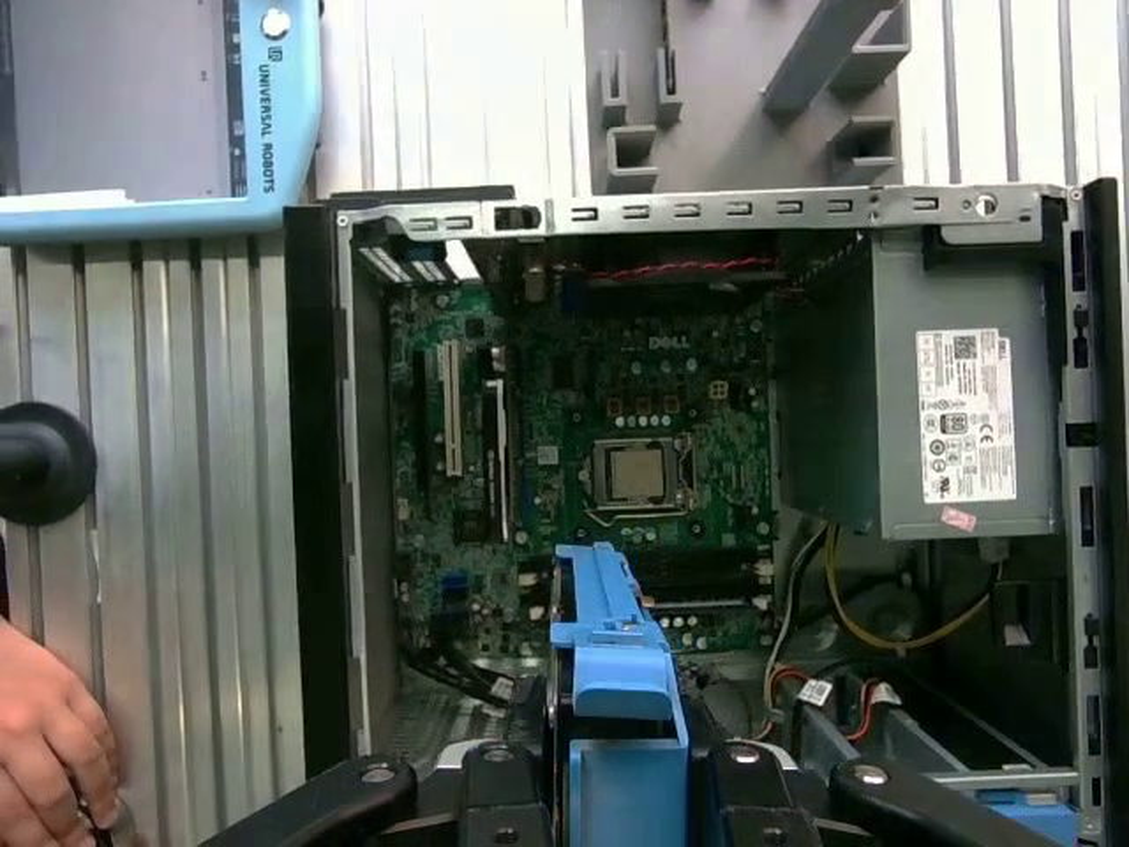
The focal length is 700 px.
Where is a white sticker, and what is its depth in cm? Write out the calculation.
Position in the image: (962, 362)
Endpoints: (962, 331), (970, 500)
Apparent size = √((970 − 962)² + (500 − 331)²) = 169 px
Physical size ≈ 7.6 cm
Distance = focal length × physical size ÷ apparent size = 700 × 7.6 ÷ 169 = 31.5 cm
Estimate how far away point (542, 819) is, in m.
0.09
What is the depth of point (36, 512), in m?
0.47
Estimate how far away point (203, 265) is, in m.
0.47
